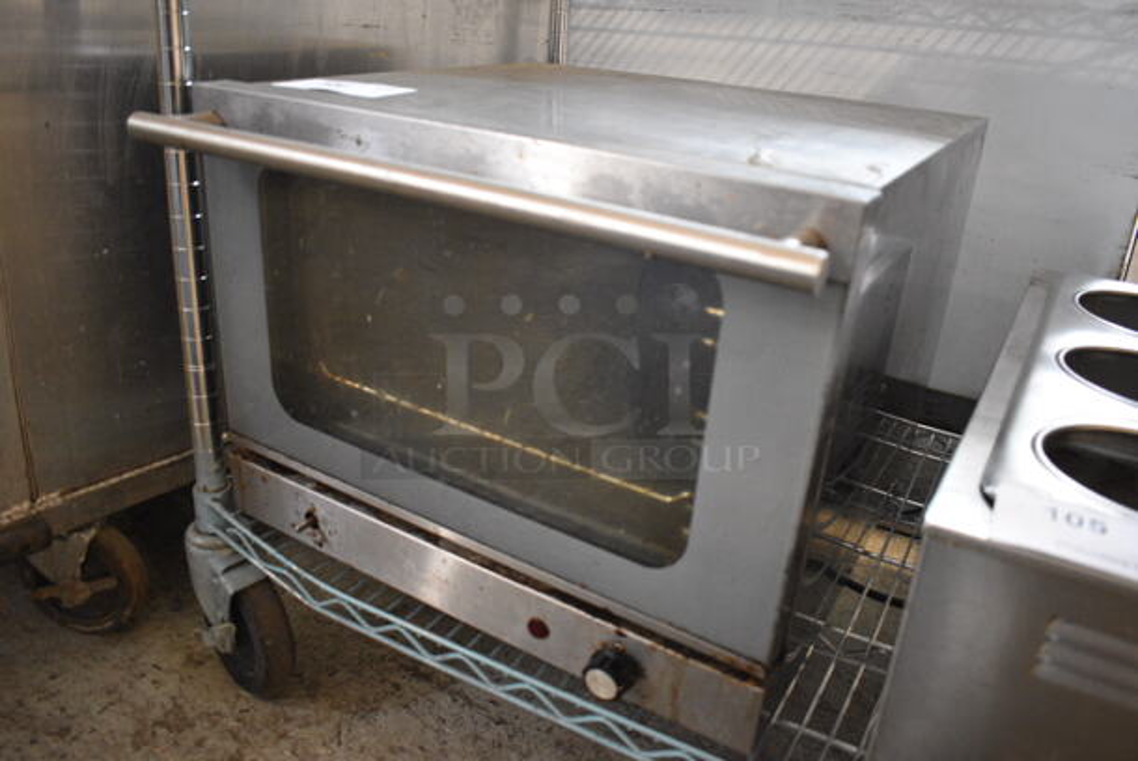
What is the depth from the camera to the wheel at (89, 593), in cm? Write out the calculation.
Opposite edges: (23, 579), (149, 579)
True span across the line of sight ≈ 13.1 cm
Span in pixels = 149 − 23 = 126 px
Focal length ≈ 850 px
Distance = focal length × true span / span in pixels = 850 × 13.1 / 126 = 88.4 cm
